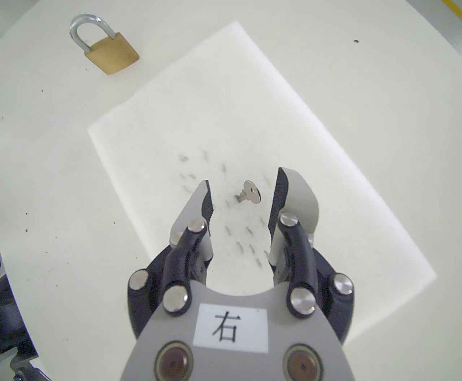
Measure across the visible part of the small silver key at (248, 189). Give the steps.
True span: about 1.7 cm
Edges: (248, 200), (249, 180)
Apparent span = sqrt((249 - 248)^2 + (200 - 180)^2) = 20 px
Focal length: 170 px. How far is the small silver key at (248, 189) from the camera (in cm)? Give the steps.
Distance = focal length * true span / apparent span = 170 * 1.7 / 20 = 14.4 cm
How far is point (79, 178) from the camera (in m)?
0.182
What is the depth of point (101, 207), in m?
0.172
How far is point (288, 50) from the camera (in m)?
0.160
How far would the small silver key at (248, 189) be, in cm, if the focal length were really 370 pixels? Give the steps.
Distance = focal length * true span / apparent span = 370 * 1.7 / 20 = 31.4 cm
